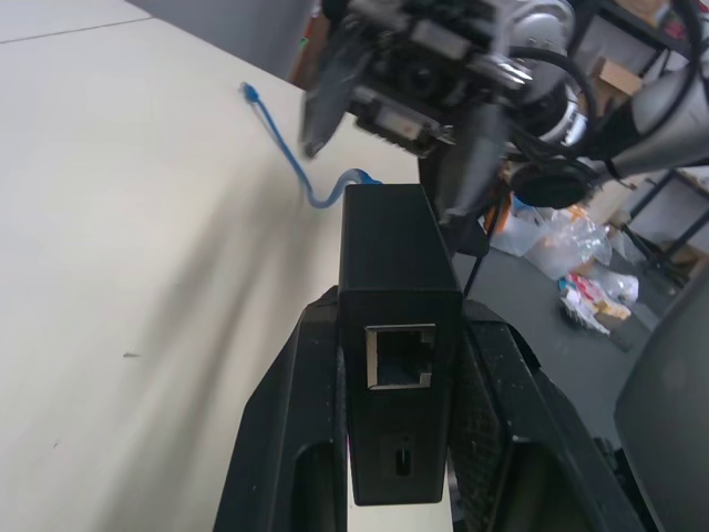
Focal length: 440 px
**Range to the point at x=134, y=498? I need it in cm. Round it.**
About 15 centimetres

**Need depth of the box @ x=394, y=334 from the camera. I need it in cm. Round it.**
About 8 centimetres

**Depth comparison between the point at x=105, y=401 and the point at x=367, y=23: which is farther?**
The point at x=105, y=401

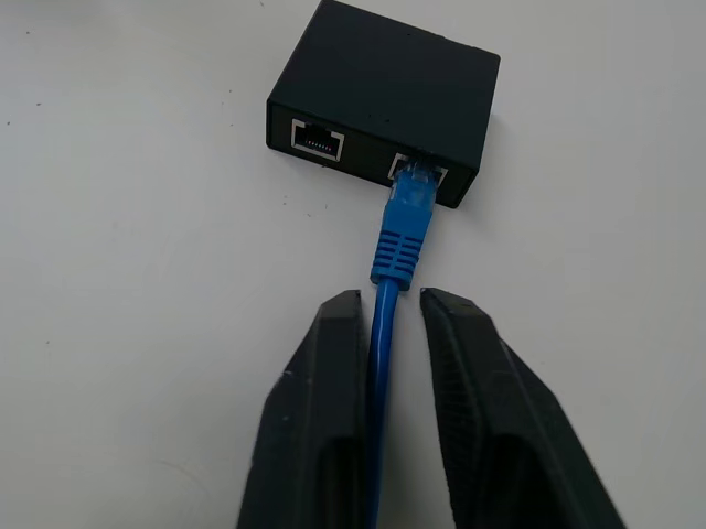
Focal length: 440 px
**Range to the point at x=382, y=295? I need it in cm. Round it.**
About 10 centimetres

**Need depth of the point at x=237, y=322 from the camera. I need it in cm. Round it.**
About 10 centimetres

**Depth comparison between the point at x=278, y=164 and the point at x=407, y=393: which is farther?**
The point at x=278, y=164

